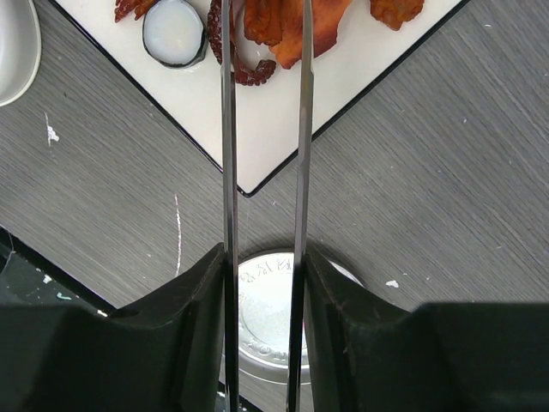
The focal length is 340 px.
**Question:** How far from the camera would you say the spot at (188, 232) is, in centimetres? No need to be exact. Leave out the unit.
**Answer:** 26

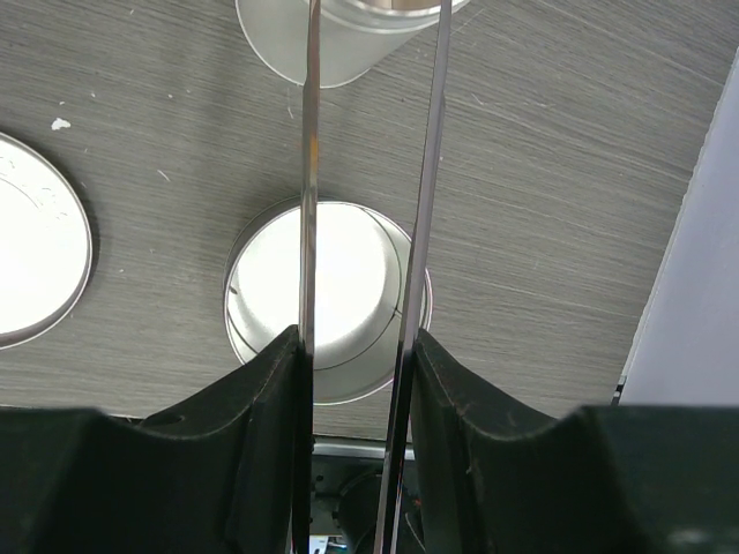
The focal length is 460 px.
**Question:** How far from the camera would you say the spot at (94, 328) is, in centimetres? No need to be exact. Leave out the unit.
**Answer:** 31

